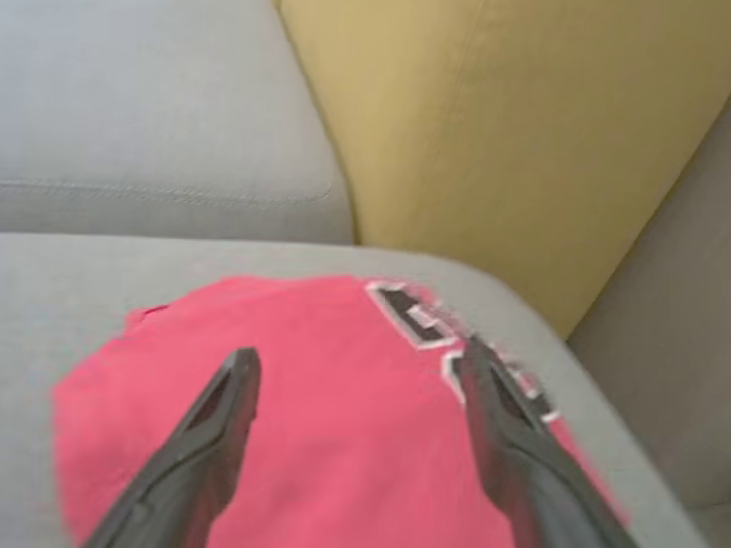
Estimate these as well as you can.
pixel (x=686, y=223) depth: 54 cm
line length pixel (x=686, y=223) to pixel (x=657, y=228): 3 cm
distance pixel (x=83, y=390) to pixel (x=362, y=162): 44 cm
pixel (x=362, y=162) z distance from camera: 57 cm
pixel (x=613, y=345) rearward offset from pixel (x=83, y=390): 45 cm
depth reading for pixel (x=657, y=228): 57 cm
